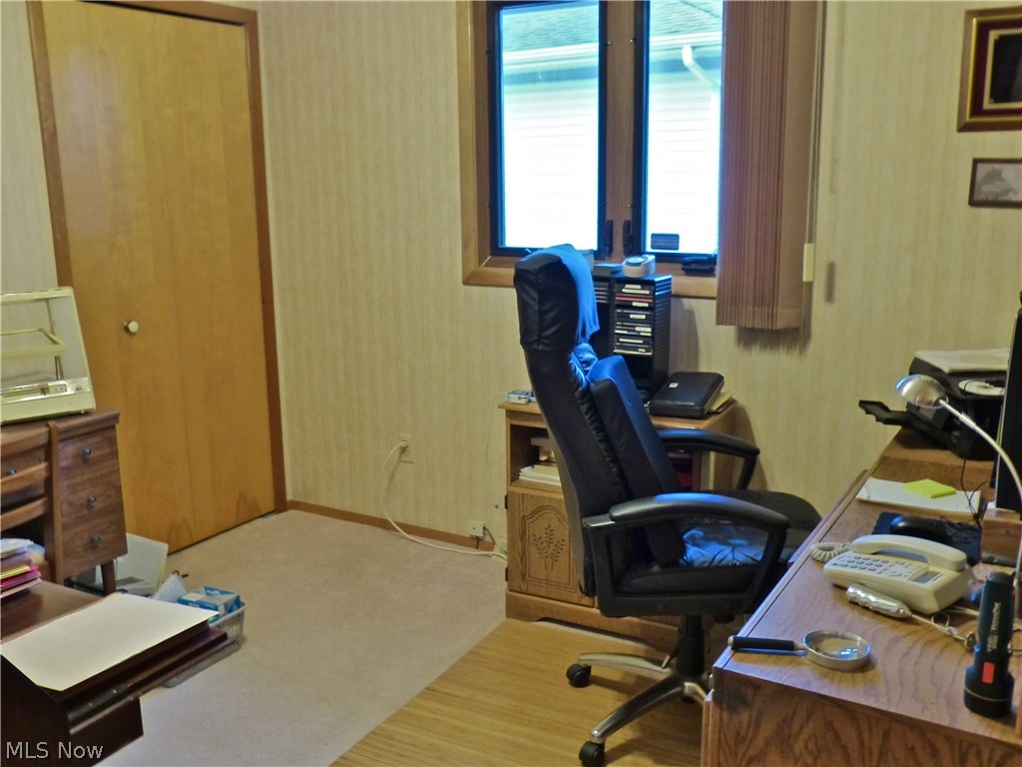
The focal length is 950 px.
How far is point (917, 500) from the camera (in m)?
1.962
